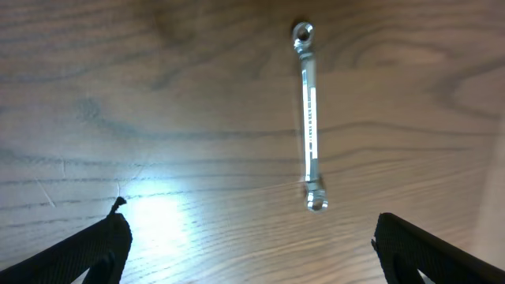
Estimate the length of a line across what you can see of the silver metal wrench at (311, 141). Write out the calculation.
Physical size: about 16.3 cm
Edges: (301, 22), (317, 211)
Size in pixels = sqrt((317 - 301)^2 + (211 - 22)^2) = 190 px
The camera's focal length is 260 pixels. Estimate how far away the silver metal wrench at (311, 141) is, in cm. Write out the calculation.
Depth = focal length * physical size / size in pixels = 260 * 16.3 / 190 = 22.3 cm
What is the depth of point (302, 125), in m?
0.22
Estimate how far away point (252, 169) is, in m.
0.23
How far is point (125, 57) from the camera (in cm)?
17.8
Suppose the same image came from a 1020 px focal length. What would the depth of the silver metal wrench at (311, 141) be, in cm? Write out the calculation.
Depth = focal length * physical size / size in pixels = 1020 * 16.3 / 190 = 87.5 cm
